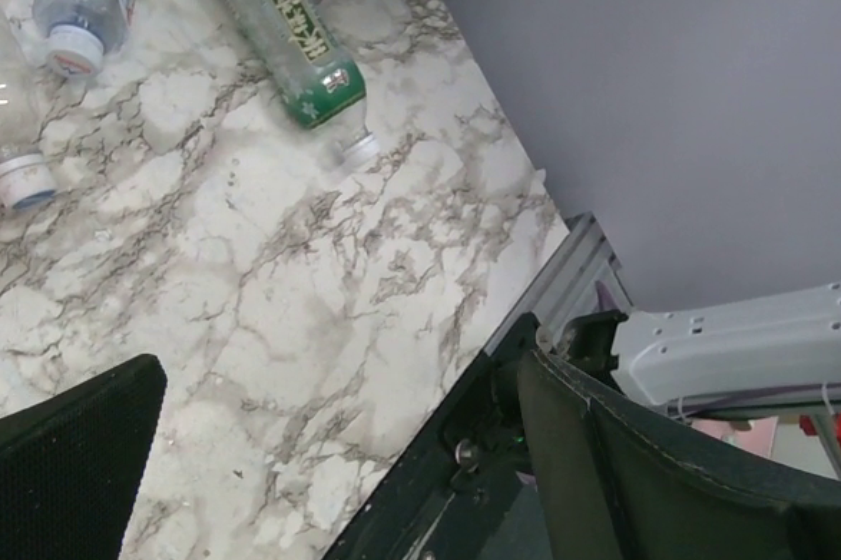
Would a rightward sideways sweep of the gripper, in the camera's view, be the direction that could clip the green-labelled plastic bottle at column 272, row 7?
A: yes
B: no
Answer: B
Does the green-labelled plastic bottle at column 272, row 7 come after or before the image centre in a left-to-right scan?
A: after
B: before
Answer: B
